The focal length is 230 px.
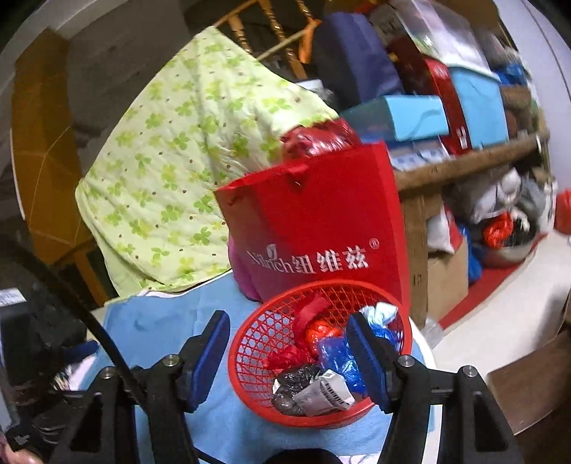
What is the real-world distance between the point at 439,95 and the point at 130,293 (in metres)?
1.68

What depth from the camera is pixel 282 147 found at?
55.9 centimetres

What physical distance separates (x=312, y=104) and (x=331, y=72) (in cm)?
13.9

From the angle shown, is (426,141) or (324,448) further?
(426,141)

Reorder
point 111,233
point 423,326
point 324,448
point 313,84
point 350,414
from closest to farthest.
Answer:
point 350,414 → point 324,448 → point 423,326 → point 111,233 → point 313,84

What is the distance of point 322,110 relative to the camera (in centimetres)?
63.8

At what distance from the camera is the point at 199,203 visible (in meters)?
1.14

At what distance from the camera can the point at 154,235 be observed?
1.09m

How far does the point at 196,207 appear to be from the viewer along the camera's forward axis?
3.754 feet

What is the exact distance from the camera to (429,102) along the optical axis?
1.512ft

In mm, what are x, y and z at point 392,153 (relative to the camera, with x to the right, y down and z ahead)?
(268, -203, 517)

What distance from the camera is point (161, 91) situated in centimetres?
101.5

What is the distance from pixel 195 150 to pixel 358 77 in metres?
0.88

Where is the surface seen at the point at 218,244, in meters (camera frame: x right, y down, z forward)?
(-0.326, 0.056, 1.094)

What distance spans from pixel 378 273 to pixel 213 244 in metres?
0.91

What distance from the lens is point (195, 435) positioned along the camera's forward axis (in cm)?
26.1

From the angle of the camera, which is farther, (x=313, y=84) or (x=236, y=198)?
(x=313, y=84)

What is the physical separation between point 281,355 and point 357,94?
2.220 feet

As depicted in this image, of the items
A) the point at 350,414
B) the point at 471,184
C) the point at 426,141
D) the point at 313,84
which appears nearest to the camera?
the point at 350,414

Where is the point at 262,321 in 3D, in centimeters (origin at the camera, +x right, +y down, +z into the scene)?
(-3.6, 14.0, 34.6)

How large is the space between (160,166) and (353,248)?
1145 mm

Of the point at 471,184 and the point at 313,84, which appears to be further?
the point at 313,84

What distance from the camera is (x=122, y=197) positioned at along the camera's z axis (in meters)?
1.05
